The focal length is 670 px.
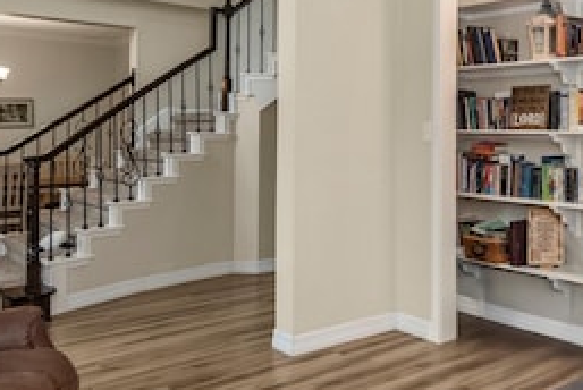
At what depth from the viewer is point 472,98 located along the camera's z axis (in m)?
4.40

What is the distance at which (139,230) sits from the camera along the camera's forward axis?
6.08 meters

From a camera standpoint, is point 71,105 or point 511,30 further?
point 71,105

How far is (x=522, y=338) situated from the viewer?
419cm

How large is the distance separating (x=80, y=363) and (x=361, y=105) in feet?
7.21

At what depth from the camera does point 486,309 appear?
468 cm

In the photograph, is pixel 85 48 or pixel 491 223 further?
pixel 85 48

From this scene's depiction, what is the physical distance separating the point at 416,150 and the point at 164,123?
386 centimetres

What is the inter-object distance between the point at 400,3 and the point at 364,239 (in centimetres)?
157

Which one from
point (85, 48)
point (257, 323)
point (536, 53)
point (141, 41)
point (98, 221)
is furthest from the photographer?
point (85, 48)

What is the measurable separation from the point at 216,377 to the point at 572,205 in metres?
2.22

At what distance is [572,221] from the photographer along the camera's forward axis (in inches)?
158

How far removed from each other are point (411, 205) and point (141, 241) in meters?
2.65

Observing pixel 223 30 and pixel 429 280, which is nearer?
pixel 429 280

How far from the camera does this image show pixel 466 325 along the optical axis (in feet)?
15.0

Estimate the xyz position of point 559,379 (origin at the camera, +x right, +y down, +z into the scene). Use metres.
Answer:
(1.43, 0.99, 3.52)

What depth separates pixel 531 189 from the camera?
4.04 meters

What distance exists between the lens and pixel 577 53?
12.1ft

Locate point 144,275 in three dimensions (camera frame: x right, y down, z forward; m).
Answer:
(-1.15, 0.63, 6.14)

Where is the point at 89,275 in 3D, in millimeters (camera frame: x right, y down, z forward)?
(-1481, 581, 5779)

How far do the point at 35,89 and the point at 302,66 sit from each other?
7083 millimetres

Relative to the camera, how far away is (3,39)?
32.4ft

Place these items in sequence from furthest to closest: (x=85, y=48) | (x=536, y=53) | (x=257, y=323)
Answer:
(x=85, y=48)
(x=257, y=323)
(x=536, y=53)
